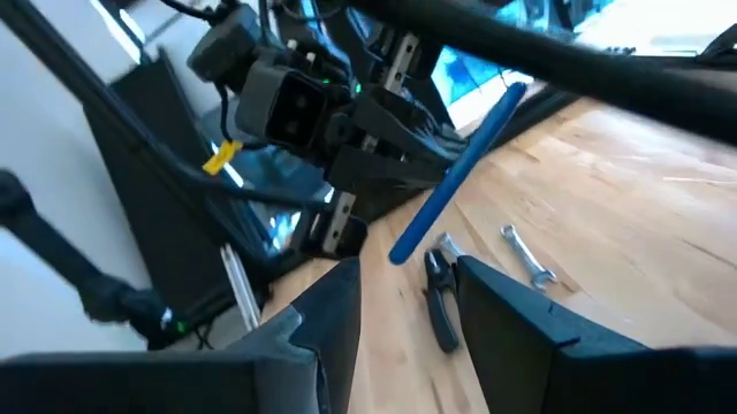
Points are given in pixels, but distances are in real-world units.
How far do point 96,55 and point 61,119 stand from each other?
0.53 meters

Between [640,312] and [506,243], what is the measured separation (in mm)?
160

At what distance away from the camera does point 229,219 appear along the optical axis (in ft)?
2.12

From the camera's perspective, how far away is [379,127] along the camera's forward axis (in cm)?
23.4

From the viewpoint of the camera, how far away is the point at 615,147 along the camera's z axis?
1.490ft

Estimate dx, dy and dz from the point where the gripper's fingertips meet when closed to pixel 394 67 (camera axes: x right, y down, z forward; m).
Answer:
(0.003, -0.116, 0.148)

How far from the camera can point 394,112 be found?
0.25m

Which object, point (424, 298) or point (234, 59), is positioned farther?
point (424, 298)

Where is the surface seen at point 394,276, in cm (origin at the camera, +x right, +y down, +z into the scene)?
(2.5, 9.0, 49.4)

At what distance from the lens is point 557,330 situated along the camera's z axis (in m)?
0.06

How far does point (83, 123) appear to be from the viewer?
103.21 inches

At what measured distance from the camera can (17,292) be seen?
203.3 centimetres

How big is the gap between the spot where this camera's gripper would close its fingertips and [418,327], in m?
0.31

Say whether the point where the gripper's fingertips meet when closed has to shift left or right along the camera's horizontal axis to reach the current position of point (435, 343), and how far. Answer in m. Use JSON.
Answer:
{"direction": "right", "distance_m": 0.049}

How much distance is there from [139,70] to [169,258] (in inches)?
50.38

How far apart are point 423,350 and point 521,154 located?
0.34 metres

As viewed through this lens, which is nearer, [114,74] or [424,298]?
[424,298]

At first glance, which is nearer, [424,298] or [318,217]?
[318,217]

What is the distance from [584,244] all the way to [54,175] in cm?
294.3

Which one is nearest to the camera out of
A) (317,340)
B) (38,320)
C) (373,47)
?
(317,340)

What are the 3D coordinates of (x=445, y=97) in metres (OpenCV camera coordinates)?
(0.185, -0.295, 0.984)

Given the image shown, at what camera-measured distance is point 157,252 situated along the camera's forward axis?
263.9cm

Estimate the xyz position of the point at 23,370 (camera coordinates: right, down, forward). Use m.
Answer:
(-0.033, 0.015, 0.035)

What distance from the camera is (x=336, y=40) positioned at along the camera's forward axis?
0.56m

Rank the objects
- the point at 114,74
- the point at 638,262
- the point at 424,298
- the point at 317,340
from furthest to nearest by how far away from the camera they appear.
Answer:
1. the point at 114,74
2. the point at 424,298
3. the point at 638,262
4. the point at 317,340

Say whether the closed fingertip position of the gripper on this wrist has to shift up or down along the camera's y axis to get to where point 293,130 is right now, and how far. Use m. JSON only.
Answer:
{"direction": "up", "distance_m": 0.071}

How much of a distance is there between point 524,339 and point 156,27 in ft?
10.44
